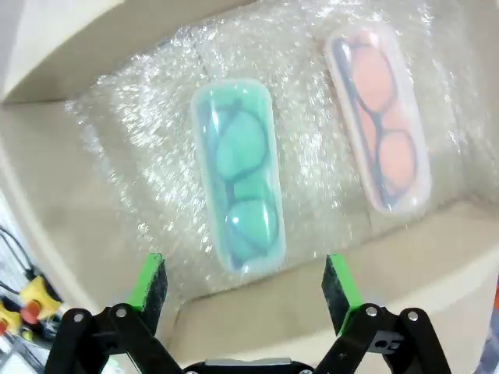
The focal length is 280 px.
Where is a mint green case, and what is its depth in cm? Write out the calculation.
Pixel: (238, 182)
Edge pixels: (228, 80), (249, 272)
Apparent size = √((249 - 228)² + (272 - 80)²) = 193 px
True size ≈ 16.5 cm
Distance from the camera = focal length · true size / apparent size = 280 · 16.5 / 193 = 23.9 cm
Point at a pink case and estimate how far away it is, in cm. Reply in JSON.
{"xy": [379, 128], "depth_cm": 20.4}
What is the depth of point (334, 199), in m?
0.25
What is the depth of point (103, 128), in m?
0.23
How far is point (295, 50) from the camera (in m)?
0.21
